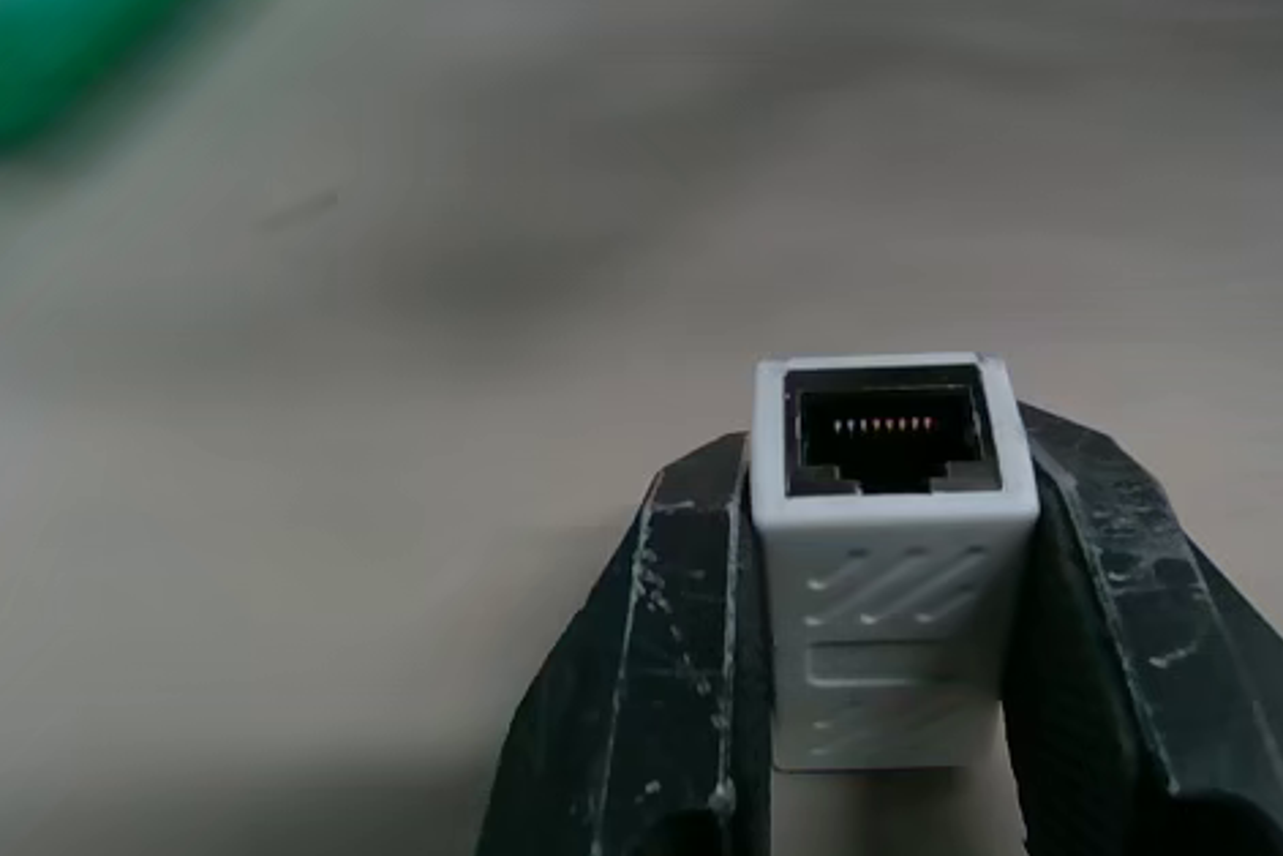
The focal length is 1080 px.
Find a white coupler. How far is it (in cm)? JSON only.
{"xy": [883, 562], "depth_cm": 7.9}
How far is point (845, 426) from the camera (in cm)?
8.7
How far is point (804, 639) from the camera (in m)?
0.084
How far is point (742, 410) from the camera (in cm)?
11.4
